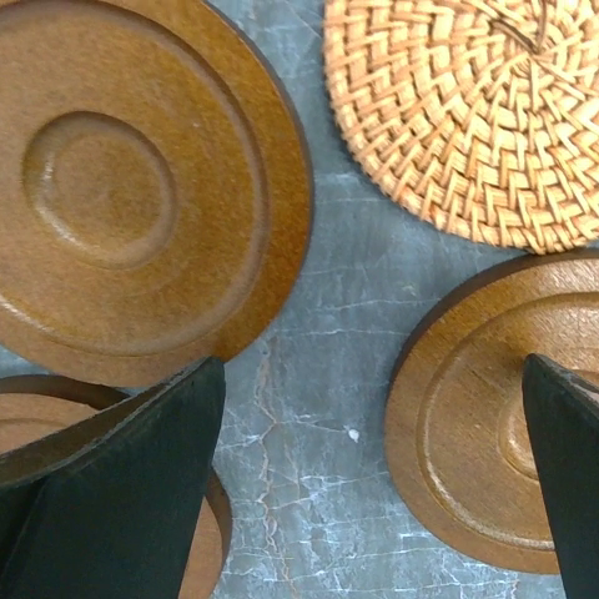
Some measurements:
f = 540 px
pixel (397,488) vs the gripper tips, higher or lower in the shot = lower
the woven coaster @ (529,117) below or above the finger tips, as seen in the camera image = above
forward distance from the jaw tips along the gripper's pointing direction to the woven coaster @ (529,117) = 3.6 centimeters
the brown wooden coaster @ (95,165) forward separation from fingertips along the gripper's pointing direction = 3.6 centimeters
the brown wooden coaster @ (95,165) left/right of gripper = left
